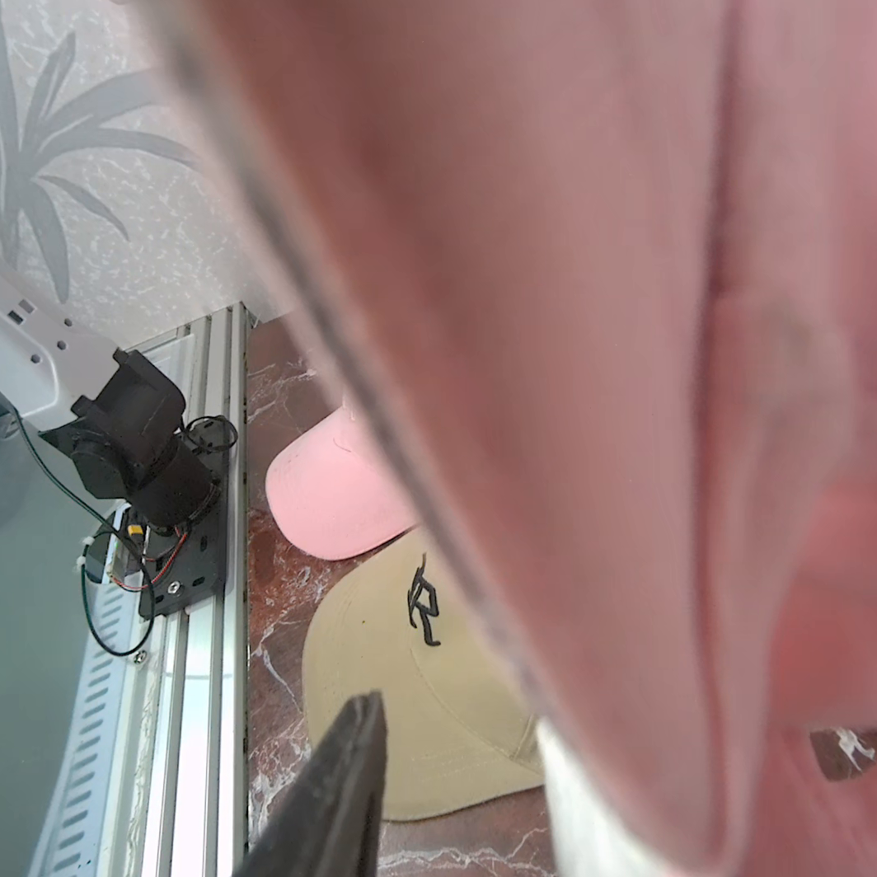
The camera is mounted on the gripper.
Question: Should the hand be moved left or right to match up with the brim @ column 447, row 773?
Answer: left

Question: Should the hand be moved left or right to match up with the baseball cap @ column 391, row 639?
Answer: left

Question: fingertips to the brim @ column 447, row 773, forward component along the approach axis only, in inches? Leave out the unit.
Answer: 5

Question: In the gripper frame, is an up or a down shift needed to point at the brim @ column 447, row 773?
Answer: down

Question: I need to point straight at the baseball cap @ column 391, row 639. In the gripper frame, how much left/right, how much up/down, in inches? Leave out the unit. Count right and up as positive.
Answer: [-2, -8]

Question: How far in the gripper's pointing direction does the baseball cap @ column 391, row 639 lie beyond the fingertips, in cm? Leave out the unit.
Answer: 20

